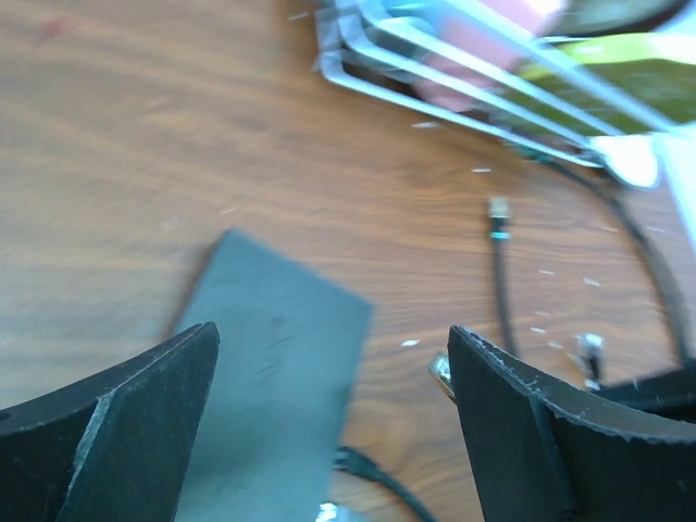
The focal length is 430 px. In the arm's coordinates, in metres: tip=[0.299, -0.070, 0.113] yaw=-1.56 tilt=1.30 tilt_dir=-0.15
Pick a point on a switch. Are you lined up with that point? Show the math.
Switch: pixel (272, 381)
Spot straight below the gripper: (256, 367)
Gap right in the picture: about 0.009 m
Gap up in the picture: about -0.005 m
Picture right, in the arm's axes = (cos(yaw), sin(yaw)) = (cos(-1.56), sin(-1.56)) = (0.011, -1.000)
Picture up, in the arm's axes = (-sin(yaw), cos(yaw)) = (1.000, 0.011)
Move = gap right * picture right + gap up * picture up = 0.009 * (0.011, -1.000) + (-0.005) * (1.000, 0.011) = (-0.005, -0.009) m
Goal = tip + move = (0.299, -0.070) + (-0.005, -0.009) = (0.294, -0.079) m
Distance to move = sqrt((-0.005)^2 + (-0.009)^2) = 0.010 m
Lined up (within 0.02 m)? 0.010 < 0.02, so yes
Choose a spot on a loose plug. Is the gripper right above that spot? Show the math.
Loose plug: pixel (497, 212)
Spot straight below the gripper: (256, 367)
Gap right in the picture: about 0.219 m
Gap up in the picture: about 0.163 m
Picture right, in the arm's axes = (cos(yaw), sin(yaw)) = (cos(-1.56), sin(-1.56)) = (0.011, -1.000)
Picture up, in the arm's axes = (-sin(yaw), cos(yaw)) = (1.000, 0.011)
Move = gap right * picture right + gap up * picture up = 0.219 * (0.011, -1.000) + 0.163 * (1.000, 0.011) = (0.165, -0.217) m
Goal = tip + move = (0.299, -0.070) + (0.165, -0.217) = (0.464, -0.287) m
Distance to move = sqrt(0.165^2 + (-0.217)^2) = 0.273 m
Lined up (within 0.02 m)? 0.273 >= 0.02, so no
